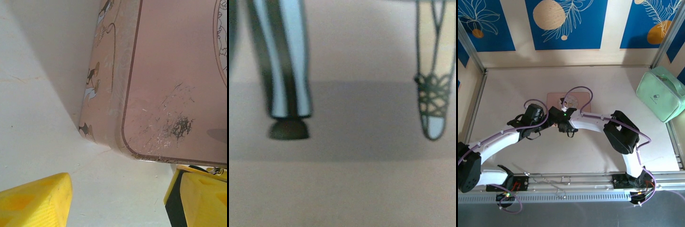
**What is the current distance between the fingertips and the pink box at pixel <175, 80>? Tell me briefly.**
About 6.5 cm.

